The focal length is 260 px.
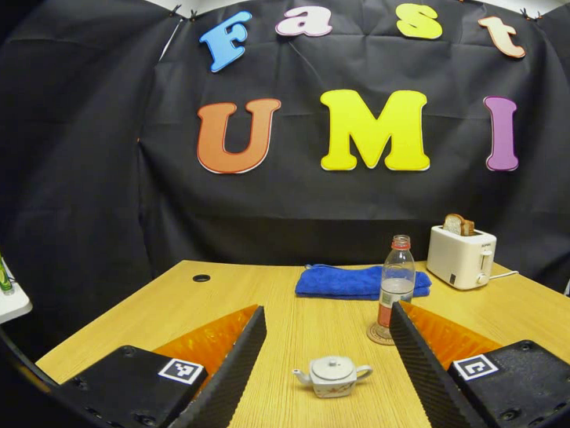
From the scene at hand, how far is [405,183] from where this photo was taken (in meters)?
0.654

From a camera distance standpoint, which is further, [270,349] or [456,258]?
[456,258]

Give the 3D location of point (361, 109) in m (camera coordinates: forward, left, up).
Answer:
(0.654, -0.216, 0.350)

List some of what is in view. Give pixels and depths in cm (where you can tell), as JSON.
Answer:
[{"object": "folded blue towel", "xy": [351, 283], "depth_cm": 55.8}, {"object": "desk", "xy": [159, 307], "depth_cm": 47.3}, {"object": "small white teapot", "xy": [332, 377], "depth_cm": 22.3}, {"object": "round coaster", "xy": [378, 337], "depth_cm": 37.0}, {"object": "water bottle", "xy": [396, 284]}, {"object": "white toaster", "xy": [461, 257], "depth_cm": 47.3}]

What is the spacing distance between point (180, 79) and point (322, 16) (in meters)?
0.598

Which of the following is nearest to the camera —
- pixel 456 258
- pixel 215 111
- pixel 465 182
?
pixel 456 258

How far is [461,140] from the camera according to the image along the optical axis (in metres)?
0.585

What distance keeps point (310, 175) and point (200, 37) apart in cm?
85.4

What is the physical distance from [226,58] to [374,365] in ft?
3.583

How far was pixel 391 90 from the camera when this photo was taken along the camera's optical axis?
24.69 inches

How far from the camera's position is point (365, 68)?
635 mm

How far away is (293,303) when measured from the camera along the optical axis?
0.528m

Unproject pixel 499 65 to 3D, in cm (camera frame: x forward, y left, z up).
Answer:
(47.3, -70.8, 59.4)

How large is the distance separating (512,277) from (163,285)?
3.196 feet

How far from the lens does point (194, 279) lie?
651 millimetres

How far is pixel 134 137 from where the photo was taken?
2.510 feet

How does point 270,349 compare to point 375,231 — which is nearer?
point 270,349

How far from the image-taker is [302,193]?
28.33 inches
